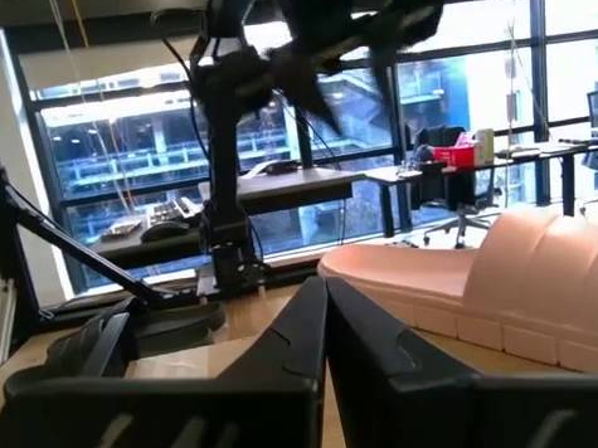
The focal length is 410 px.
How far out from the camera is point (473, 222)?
364.9 cm

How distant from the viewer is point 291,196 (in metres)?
1.150

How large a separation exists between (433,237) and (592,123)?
1.779m

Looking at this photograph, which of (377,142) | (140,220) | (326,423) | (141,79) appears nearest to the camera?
(326,423)

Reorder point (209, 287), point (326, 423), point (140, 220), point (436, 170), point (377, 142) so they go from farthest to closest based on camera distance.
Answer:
1. point (377, 142)
2. point (436, 170)
3. point (140, 220)
4. point (209, 287)
5. point (326, 423)

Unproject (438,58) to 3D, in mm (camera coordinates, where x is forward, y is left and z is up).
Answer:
(3743, -1278, 1519)

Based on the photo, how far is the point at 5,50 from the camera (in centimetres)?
293.1

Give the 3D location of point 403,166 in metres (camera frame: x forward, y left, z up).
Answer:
(2.791, -0.709, 0.391)

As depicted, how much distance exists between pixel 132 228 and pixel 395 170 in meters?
1.988

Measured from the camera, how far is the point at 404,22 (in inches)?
13.92

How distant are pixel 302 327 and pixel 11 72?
3769mm

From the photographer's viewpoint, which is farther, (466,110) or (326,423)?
(466,110)

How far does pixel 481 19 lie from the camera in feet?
12.244

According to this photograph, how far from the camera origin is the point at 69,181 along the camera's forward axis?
3.293m

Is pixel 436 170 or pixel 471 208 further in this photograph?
pixel 471 208

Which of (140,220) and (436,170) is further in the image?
(436,170)

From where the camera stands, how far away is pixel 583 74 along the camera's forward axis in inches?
153.63

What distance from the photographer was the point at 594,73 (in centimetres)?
391.5

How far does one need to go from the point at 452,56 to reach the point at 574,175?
1.492 metres

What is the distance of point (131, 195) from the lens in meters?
3.393

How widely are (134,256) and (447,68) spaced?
11.895ft

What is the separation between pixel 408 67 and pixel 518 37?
1102 millimetres

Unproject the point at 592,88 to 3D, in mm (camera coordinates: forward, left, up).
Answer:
(3939, -2817, 1302)
